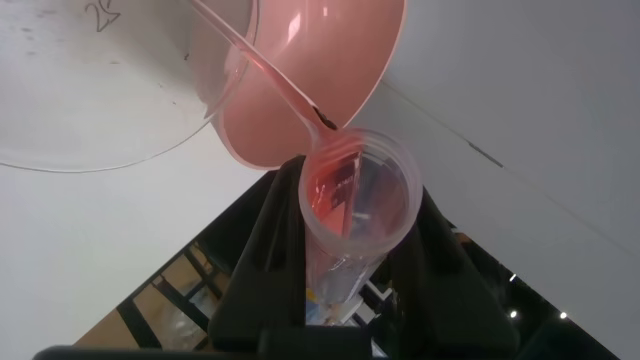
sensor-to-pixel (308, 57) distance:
261 millimetres.
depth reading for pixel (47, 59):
155 millimetres.
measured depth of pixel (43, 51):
152 millimetres.
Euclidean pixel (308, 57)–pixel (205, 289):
1387 millimetres.
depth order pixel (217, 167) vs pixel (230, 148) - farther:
Pixel (217, 167).
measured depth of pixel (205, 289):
1429 millimetres.
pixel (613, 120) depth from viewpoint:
229 millimetres.
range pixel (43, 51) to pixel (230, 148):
96 millimetres.
